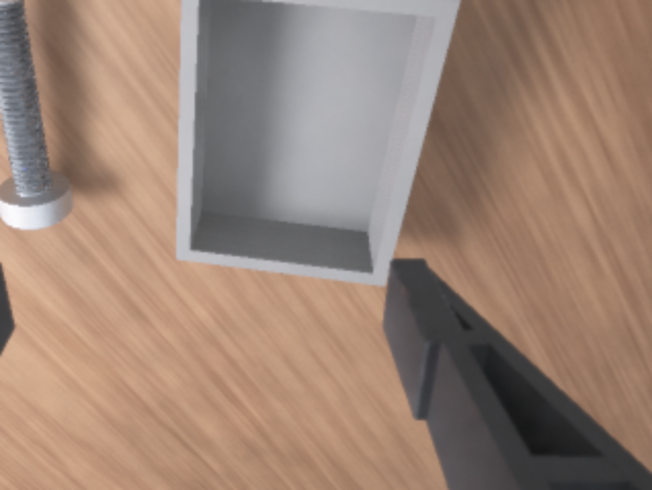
Of the spot at 505,212 and the bolt at 21,119, the camera is farther from the spot at 505,212.
The estimated depth of the tray at 304,113 from the camera is 9 inches.
In this image, the depth of the spot at 378,300 is roughly 12 inches.
